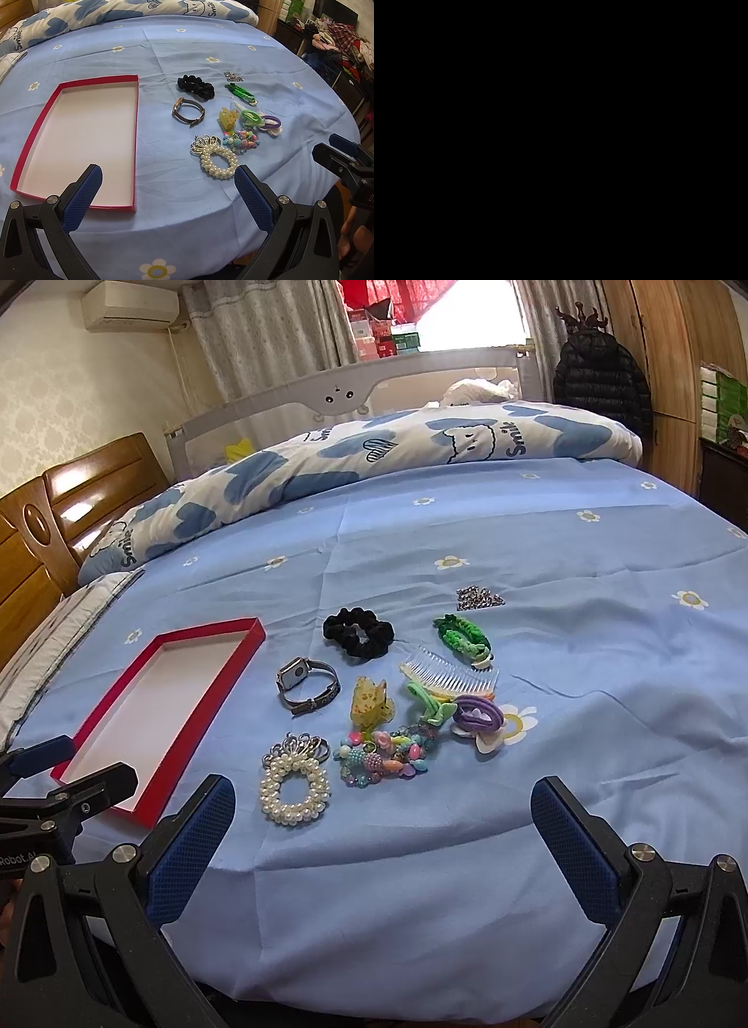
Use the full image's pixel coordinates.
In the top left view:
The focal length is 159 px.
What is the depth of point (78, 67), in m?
0.423
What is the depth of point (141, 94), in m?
0.345
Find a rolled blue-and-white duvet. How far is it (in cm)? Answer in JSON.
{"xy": [123, 11], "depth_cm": 72.5}
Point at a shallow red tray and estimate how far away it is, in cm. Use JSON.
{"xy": [134, 131], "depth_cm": 27.0}
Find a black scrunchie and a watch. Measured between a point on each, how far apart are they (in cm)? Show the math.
Black scrunchie: pixel (196, 86), depth: about 34.3 cm
Watch: pixel (188, 112), depth: about 31.3 cm
Offset across the image: about 6.2 cm
Depth offset = 34.3 - 31.3 = 3.0 cm
Total distance = sqrt(offset across the image^2 + depth offset^2) = sqrt(6.2^2 + 3.0^2) = 6.9 cm
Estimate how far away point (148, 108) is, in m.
0.314
